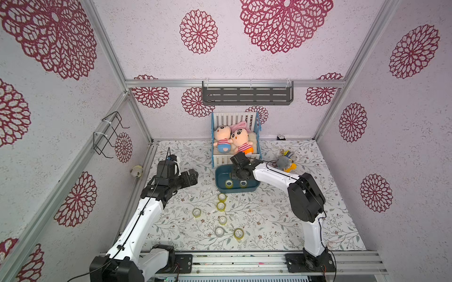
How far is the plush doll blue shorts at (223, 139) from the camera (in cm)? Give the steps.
Physical size ≈ 17.6 cm
Edge pixels: (222, 153), (224, 125)
Size in pixels = √((224 - 222)² + (153 - 125)²) = 28 px
Focal length ≈ 180 px
Distance from the camera = focal length · physical size / size in pixels = 180 · 17.6 / 28 = 113.1 cm
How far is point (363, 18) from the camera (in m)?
0.754
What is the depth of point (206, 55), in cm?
86.0
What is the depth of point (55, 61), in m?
0.576
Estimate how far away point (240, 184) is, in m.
1.000
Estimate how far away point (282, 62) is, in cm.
89.0
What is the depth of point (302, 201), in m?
0.525
